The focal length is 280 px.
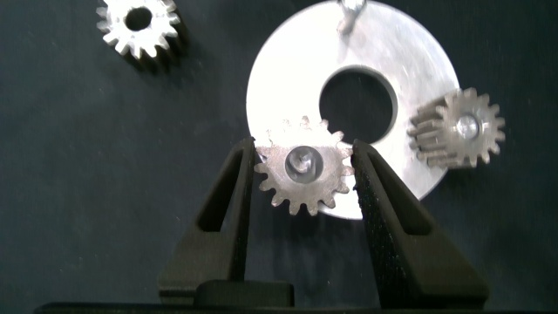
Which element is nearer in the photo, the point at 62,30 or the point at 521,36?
the point at 62,30

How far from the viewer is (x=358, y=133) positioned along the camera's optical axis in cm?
17.9

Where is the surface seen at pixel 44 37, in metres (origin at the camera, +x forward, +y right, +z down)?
(0.166, -0.138, -0.071)

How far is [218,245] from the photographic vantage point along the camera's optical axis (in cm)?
7.2

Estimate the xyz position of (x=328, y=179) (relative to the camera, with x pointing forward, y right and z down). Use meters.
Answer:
(0.114, 0.020, 0.009)

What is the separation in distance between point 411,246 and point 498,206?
0.524 feet

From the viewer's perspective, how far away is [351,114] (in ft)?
0.589

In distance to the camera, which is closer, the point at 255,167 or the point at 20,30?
the point at 255,167

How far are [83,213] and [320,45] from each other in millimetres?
171

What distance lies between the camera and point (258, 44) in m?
0.178

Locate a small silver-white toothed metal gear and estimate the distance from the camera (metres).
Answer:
(304, 172), 0.117 metres

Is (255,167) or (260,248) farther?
(260,248)

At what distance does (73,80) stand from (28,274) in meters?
0.112

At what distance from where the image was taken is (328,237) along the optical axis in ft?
0.573

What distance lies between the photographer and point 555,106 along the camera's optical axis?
19.5 centimetres

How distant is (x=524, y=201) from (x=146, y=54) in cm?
25.4

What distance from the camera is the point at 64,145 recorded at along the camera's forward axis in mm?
162

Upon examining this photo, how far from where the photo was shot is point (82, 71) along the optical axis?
0.167 metres
